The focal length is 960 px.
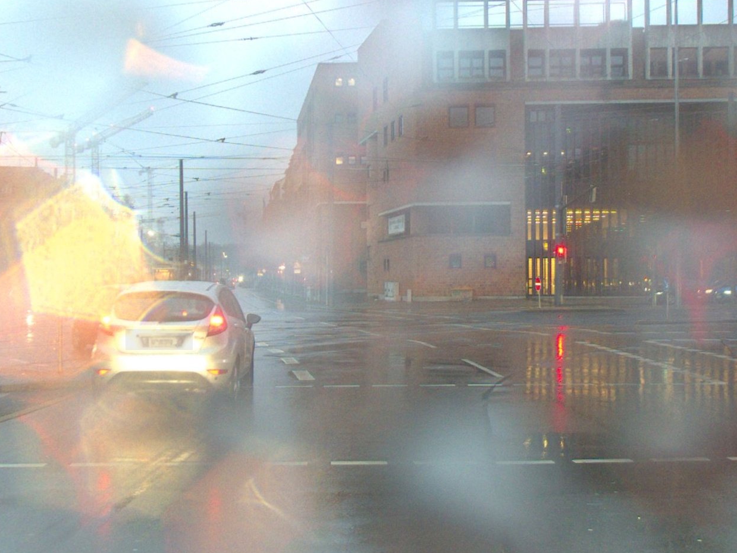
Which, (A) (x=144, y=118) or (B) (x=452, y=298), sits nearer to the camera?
(A) (x=144, y=118)

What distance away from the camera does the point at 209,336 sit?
10.9 metres

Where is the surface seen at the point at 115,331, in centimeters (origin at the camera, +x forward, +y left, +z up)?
(1074, 277, -57)

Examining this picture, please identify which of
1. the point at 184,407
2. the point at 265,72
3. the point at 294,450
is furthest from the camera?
the point at 265,72

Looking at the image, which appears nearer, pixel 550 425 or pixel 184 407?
pixel 550 425

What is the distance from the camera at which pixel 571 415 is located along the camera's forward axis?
1060 centimetres

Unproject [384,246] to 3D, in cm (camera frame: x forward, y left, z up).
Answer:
(7696, -132, 230)

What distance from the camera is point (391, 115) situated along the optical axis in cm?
7398

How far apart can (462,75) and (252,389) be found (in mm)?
65584

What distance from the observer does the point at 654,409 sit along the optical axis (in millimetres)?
41625

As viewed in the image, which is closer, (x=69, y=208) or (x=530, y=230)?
(x=69, y=208)

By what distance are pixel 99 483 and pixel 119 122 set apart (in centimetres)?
383

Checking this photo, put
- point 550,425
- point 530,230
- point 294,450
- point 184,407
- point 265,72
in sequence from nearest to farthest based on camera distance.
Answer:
point 294,450 < point 550,425 < point 184,407 < point 265,72 < point 530,230

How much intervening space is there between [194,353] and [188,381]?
0.31 metres

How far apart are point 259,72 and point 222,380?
461 inches

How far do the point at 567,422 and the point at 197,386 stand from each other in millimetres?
4077

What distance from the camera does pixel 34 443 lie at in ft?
35.2

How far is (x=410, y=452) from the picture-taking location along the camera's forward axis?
833 centimetres

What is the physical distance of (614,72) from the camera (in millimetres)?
68706

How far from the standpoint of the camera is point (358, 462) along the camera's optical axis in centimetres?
799

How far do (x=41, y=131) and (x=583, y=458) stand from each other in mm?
6957

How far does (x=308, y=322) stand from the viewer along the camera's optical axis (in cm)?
7942

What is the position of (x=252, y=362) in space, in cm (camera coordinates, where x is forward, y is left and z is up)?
(1092, 130, -92)
